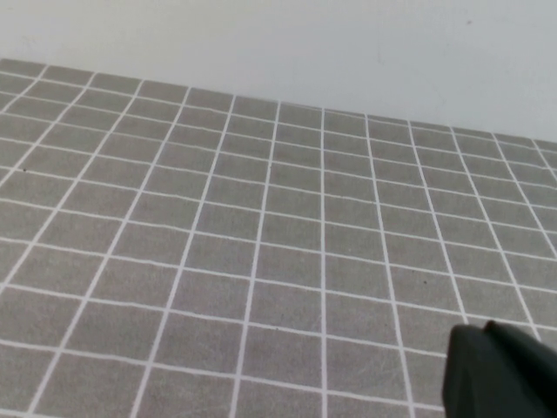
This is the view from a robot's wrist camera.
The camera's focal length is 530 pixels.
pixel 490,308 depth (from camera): 23.4 cm
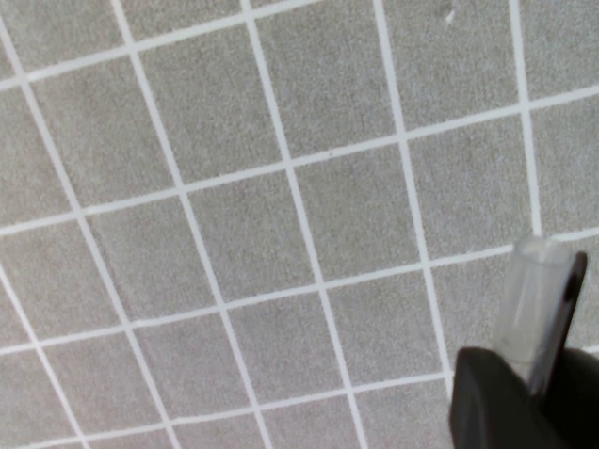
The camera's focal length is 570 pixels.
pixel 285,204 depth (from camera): 19.3 cm
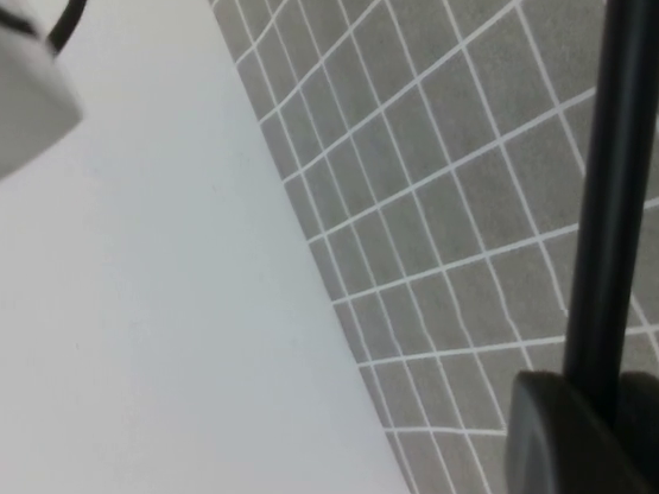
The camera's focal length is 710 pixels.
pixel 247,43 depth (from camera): 53.5 cm
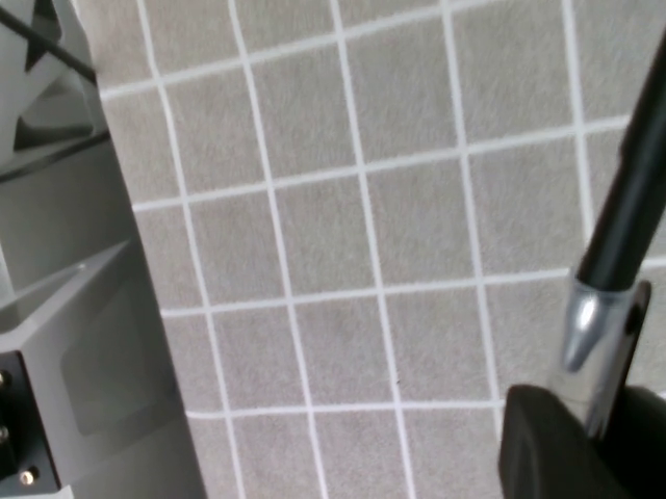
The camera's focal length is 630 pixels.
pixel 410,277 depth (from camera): 23.4 cm
